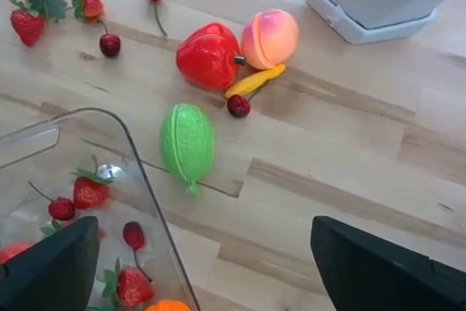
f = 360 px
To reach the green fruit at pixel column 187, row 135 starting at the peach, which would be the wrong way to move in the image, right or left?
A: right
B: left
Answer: A
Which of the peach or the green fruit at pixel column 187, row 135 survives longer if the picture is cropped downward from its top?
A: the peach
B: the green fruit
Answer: B
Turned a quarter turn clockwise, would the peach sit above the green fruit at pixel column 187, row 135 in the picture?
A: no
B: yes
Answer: A
